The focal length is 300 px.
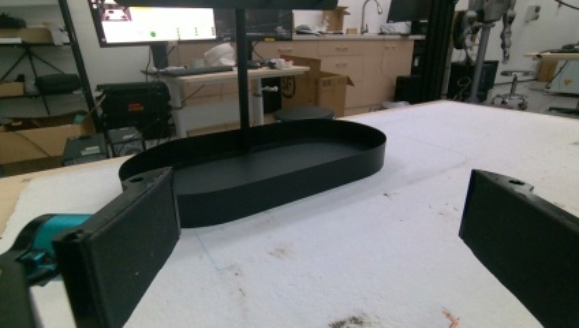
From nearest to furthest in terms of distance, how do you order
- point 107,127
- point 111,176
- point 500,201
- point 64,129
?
1. point 500,201
2. point 111,176
3. point 64,129
4. point 107,127

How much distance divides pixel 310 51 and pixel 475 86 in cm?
214.9

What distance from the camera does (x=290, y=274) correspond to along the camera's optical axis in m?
0.189

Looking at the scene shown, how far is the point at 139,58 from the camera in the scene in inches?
105.00

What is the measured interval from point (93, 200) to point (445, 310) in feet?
1.007

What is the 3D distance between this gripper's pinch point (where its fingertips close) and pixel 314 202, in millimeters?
161

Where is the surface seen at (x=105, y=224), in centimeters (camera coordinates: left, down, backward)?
(3.8, 1.3, -6.1)

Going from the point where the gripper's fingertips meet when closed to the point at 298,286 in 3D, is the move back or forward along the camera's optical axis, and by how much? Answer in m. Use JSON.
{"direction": "forward", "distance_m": 0.066}

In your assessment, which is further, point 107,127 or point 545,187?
point 107,127

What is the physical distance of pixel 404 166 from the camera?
348mm

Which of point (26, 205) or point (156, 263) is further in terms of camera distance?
point (26, 205)

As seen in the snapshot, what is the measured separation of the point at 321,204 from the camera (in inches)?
10.60

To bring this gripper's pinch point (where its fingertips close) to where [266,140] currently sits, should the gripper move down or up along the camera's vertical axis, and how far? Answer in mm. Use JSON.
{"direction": "up", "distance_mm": 41}

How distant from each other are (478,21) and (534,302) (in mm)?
3770

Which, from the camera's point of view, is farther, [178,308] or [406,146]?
[406,146]

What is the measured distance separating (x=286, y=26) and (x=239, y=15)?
5.736 feet

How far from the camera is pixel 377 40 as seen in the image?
10.333ft

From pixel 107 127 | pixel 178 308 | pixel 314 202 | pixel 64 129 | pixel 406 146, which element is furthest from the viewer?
pixel 107 127

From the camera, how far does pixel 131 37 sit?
144.7cm

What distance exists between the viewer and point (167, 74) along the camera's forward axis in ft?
4.846

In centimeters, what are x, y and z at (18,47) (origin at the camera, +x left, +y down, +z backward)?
(208.8, -89.9, -227.0)

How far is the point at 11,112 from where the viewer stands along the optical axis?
2467 millimetres

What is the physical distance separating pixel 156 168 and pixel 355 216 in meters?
0.227

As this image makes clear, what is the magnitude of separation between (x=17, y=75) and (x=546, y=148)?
10.855ft

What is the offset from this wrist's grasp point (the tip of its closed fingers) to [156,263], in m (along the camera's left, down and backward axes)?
(0.046, 0.020, 0.033)

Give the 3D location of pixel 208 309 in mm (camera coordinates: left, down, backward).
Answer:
(45, 81, -164)

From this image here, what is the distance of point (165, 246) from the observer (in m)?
0.087
